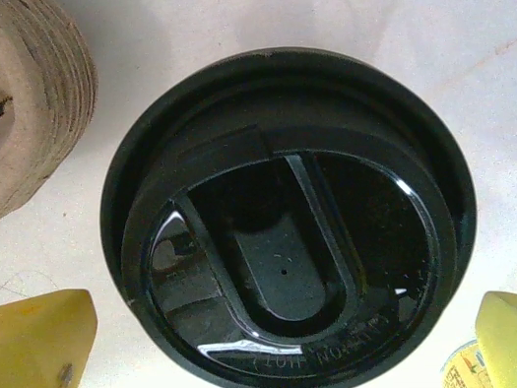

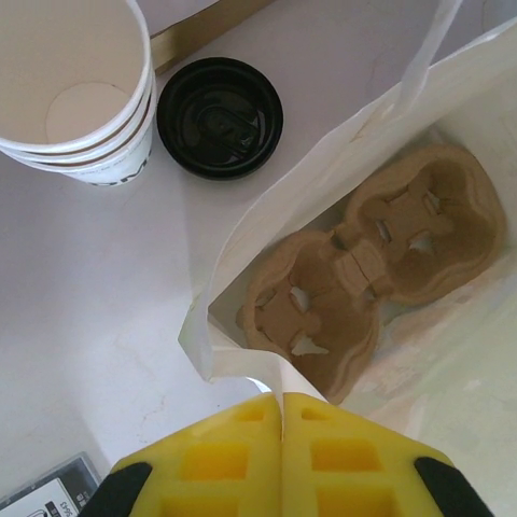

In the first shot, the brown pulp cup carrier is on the left.
